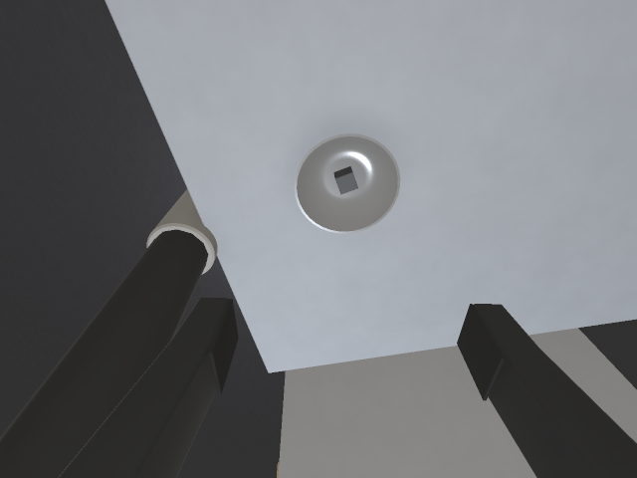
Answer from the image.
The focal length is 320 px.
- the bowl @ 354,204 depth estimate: 16 in
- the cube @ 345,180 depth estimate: 15 in
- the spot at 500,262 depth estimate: 19 in
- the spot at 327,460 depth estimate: 24 in
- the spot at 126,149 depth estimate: 49 in
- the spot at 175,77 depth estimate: 13 in
